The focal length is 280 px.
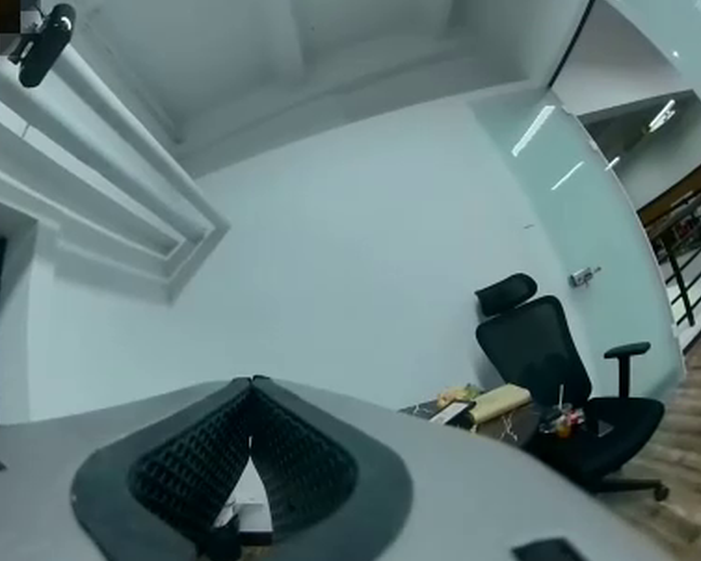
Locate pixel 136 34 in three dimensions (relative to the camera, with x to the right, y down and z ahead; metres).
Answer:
(-1.309, -1.656, 1.064)

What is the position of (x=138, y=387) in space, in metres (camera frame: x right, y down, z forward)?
(-1.020, 0.595, 1.139)

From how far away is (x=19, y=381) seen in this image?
0.502 metres

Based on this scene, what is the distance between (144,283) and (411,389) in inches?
64.51

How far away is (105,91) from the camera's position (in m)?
0.547

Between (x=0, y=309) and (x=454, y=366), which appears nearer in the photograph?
(x=0, y=309)

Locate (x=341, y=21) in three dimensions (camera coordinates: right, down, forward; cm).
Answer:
(8.2, -214.8, 183.7)

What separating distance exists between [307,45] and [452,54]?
1.370m

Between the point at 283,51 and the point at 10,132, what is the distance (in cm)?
193.7

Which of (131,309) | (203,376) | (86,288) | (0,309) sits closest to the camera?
(0,309)

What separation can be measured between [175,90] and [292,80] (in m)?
1.015

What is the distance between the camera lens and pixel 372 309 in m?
1.621

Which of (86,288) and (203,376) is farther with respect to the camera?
(203,376)

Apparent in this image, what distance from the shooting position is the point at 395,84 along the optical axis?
7.034 feet

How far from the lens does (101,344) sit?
95.1 centimetres

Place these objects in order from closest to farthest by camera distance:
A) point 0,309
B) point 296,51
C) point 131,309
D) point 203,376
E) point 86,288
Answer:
1. point 0,309
2. point 86,288
3. point 131,309
4. point 203,376
5. point 296,51

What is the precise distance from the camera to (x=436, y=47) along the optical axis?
7.210ft

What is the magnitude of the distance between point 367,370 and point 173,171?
1.406 meters

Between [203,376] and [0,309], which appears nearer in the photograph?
[0,309]

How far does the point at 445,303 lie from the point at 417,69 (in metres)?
2.038

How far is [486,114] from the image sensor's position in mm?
1914

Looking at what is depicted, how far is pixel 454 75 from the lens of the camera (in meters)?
2.189

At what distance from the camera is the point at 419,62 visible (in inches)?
85.63
